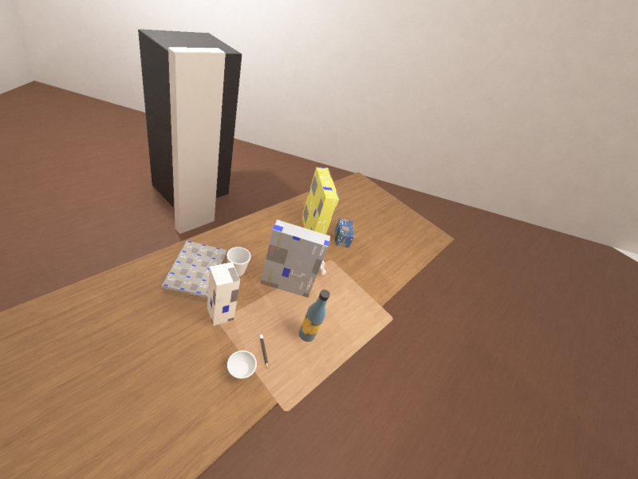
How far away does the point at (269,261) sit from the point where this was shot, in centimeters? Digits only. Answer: 115.3
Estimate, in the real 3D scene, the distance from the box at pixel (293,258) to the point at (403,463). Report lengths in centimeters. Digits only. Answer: 137.3
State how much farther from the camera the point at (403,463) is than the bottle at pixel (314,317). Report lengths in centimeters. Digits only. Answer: 70.7
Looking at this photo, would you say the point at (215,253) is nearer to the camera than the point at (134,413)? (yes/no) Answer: no
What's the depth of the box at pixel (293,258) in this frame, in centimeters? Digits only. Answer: 112.5
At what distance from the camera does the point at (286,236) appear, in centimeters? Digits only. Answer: 106.7
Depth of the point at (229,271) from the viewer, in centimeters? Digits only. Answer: 97.6
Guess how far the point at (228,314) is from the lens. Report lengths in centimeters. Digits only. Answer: 106.0
